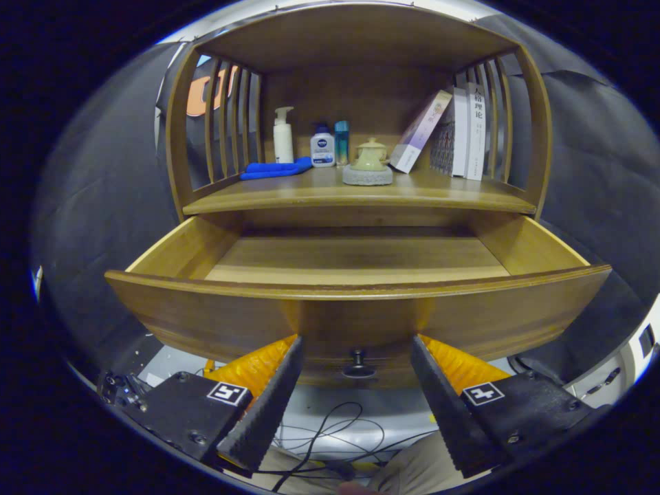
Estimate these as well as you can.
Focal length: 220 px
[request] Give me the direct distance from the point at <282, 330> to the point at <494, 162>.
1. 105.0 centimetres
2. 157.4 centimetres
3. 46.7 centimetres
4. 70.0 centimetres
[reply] 3.
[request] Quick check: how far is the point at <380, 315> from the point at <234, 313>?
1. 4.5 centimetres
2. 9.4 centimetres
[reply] 2.
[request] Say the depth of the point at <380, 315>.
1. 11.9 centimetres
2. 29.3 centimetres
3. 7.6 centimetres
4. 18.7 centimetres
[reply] 1.
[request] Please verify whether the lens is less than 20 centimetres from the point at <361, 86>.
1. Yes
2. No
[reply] 2.
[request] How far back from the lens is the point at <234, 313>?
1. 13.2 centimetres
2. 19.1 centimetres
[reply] 1.
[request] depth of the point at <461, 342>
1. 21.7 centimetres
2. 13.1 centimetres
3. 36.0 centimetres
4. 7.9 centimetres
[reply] 2.
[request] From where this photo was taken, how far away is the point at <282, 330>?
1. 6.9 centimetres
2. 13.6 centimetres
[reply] 2.
